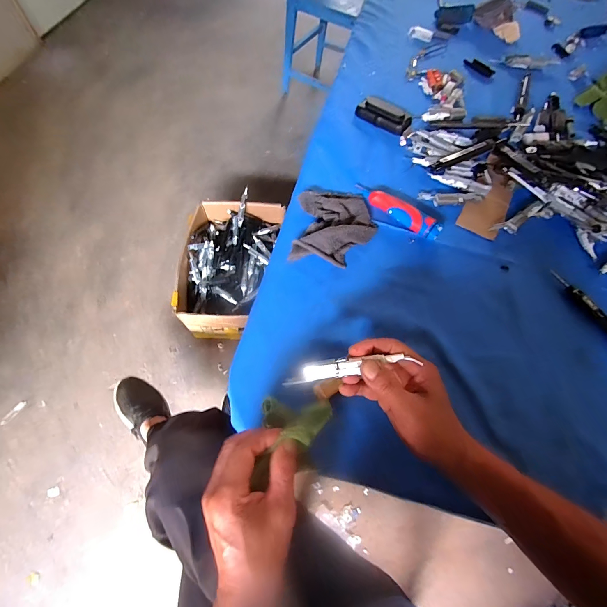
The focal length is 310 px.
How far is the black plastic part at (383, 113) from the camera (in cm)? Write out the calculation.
Opposite edges: (358, 104), (410, 126)
Real size across the view: about 11.1 cm
Apparent size = sqrt((410 - 358)^2 + (126 - 104)^2) = 56 px
Depth = focal length * real size / apparent size = 310 * 11.1 / 56 = 61.4 cm
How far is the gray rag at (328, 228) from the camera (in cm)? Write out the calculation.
Opposite edges: (289, 258), (364, 198)
Real size across the view: about 15.2 cm
Apparent size = sqrt((364 - 289)^2 + (258 - 198)^2) = 96 px
Depth = focal length * real size / apparent size = 310 * 15.2 / 96 = 49.1 cm
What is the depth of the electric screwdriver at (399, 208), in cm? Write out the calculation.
Opposite edges: (356, 186), (442, 229)
Real size across the view: about 15.7 cm
Apparent size = sqrt((442 - 356)^2 + (229 - 186)^2) = 96 px
Depth = focal length * real size / apparent size = 310 * 15.7 / 96 = 50.7 cm
